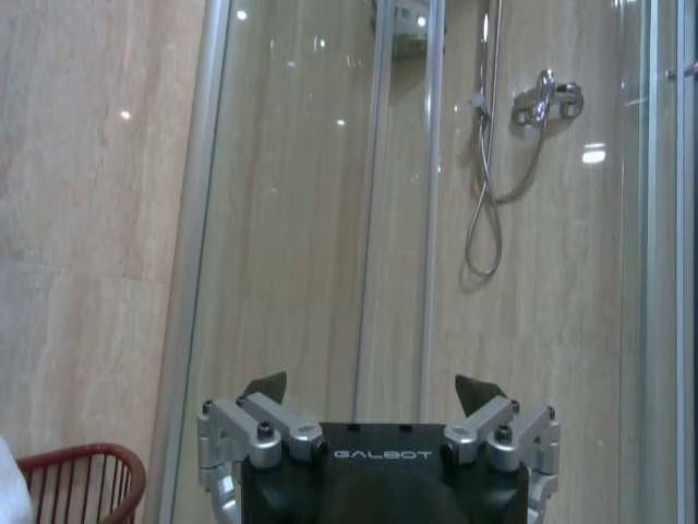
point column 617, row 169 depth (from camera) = 1.022 m
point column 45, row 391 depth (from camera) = 0.493 m
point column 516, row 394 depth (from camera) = 1.048 m
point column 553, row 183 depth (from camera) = 1.092 m
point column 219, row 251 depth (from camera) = 0.691 m
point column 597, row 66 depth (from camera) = 1.084 m
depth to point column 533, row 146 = 1.131 m
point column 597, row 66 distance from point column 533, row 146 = 0.245 m
